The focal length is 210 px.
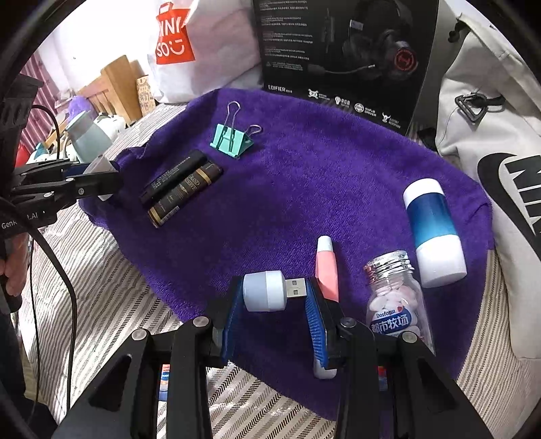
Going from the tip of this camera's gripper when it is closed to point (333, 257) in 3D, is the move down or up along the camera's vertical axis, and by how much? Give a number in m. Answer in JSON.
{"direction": "up", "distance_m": 0.019}

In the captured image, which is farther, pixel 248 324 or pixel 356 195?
pixel 356 195

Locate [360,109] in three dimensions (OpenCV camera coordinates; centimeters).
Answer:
(10.4, -14.6, 20.6)

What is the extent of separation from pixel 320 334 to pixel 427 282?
0.08 metres

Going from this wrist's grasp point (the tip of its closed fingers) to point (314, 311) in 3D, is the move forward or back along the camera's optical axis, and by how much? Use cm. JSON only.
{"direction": "back", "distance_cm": 4.1}

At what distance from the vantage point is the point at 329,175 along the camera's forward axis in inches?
6.71

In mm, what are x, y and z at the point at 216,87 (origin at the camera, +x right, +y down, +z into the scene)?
(-85, -208, 243)

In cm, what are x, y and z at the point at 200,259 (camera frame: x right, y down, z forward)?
(-5.5, 2.2, 14.4)

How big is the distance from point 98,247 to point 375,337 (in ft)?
0.84

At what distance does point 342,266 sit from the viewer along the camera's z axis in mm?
133

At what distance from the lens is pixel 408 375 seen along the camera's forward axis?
0.04 metres

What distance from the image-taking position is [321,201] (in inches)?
6.24

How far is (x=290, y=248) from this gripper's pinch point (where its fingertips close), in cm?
2.9

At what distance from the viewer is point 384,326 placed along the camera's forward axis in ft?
0.30

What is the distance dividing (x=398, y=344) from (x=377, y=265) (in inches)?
2.10

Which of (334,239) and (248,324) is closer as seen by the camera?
(248,324)

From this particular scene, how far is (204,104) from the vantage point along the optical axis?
0.699 feet

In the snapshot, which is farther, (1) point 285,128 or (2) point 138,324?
(1) point 285,128

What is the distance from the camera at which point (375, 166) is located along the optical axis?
0.553ft

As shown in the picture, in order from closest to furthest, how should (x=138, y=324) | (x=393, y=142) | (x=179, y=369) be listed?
(x=179, y=369) → (x=138, y=324) → (x=393, y=142)

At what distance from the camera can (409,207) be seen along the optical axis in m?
0.13

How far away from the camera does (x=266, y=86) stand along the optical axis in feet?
0.82

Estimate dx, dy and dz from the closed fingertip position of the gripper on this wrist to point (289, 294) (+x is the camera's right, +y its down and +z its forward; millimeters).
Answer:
(7, -1, -20)

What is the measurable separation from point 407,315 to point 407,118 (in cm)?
21.3

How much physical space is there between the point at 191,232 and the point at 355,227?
125mm

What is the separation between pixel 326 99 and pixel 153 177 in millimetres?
228

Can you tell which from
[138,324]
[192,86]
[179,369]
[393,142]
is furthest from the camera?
[192,86]
